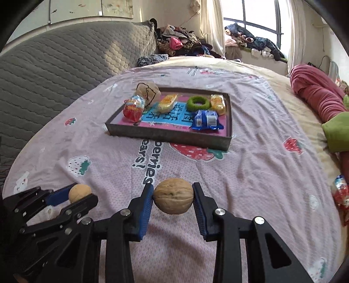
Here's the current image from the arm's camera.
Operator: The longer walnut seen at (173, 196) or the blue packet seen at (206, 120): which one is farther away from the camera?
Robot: The blue packet.
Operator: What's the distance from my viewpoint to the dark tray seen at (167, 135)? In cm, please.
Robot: 27.4 centimeters.
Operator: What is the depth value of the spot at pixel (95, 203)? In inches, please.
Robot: 5.5 inches.
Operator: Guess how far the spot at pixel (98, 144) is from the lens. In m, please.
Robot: 0.293 meters.
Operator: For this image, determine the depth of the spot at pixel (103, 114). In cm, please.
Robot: 39.8 centimeters.
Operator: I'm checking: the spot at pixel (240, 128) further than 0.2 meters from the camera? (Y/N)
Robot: Y.
